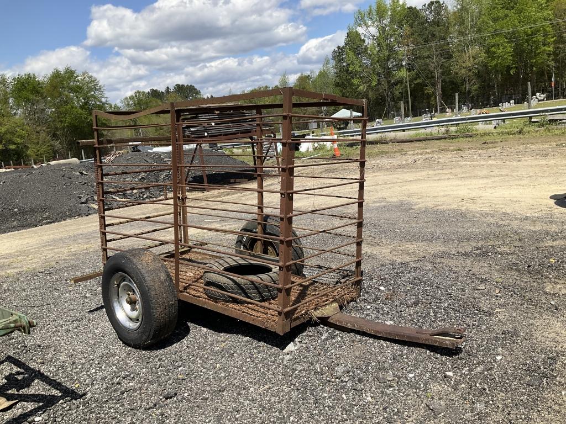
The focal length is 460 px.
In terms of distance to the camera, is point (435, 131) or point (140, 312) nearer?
point (140, 312)

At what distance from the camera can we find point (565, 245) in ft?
22.1

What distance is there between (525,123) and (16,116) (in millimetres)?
67099

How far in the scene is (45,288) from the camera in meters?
6.68

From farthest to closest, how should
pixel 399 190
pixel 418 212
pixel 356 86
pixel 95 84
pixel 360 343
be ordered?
1. pixel 95 84
2. pixel 356 86
3. pixel 399 190
4. pixel 418 212
5. pixel 360 343

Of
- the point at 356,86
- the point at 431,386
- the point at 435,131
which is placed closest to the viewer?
the point at 431,386

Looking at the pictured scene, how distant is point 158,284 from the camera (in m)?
4.25

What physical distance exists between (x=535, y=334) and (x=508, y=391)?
102 centimetres

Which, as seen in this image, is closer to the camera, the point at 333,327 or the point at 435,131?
the point at 333,327

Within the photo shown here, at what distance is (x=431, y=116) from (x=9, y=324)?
173 feet

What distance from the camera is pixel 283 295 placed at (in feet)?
12.8

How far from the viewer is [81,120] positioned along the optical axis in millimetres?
69812

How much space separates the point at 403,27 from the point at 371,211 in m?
53.0

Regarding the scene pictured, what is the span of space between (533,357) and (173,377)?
3045 mm

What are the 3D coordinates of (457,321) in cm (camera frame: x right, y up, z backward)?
(175, -109, -458)

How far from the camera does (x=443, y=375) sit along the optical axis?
3684 mm

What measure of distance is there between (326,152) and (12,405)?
21.6 metres

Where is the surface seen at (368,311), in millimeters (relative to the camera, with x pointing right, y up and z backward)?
(918, -1066, -4918)

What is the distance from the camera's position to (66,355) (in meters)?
4.40

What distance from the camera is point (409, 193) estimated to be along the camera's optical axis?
13.1m

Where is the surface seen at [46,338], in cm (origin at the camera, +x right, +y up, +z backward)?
(-248, -133, -481)

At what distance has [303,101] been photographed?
505 cm
